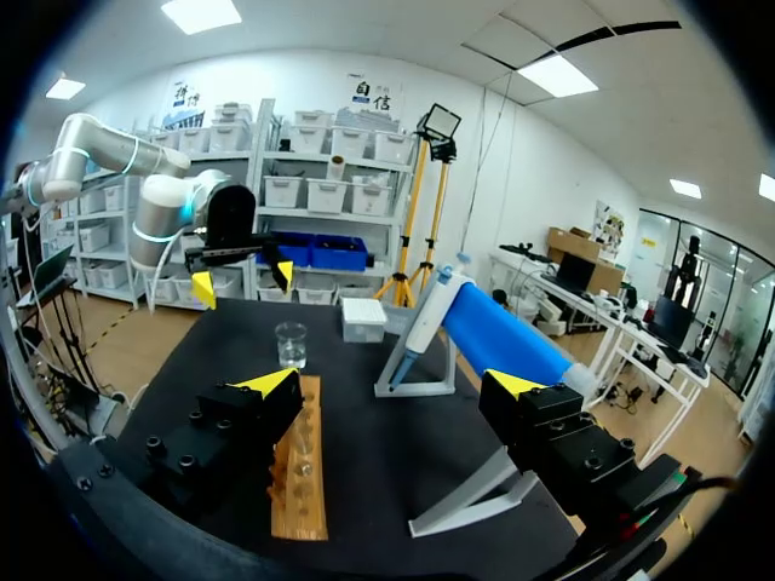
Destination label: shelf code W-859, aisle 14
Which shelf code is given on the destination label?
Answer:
The shelf code is W-859.
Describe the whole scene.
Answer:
This is a bright lab or workshop with a dark table in the middle, holding a clear cup, a wooden piece with holes and some white stands. A white robot arm reaches in from the left, and black gripper parts with yellow tips are in front. Shelves of plastic bins line the back wall, and desks with computers stand on the right.
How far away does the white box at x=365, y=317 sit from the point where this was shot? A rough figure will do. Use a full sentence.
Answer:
Seen from the camera, the white box at x=365, y=317 lies at a depth of 62 centimetres.
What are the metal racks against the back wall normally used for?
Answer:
Storing things
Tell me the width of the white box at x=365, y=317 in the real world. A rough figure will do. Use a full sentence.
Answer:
A gripper closing on the white box at x=365, y=317 needs an opening of about 11 centimetres.
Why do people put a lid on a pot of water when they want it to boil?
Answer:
The lid keeps the heat in, so the water boils faster.
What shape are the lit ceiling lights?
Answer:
Rectangular
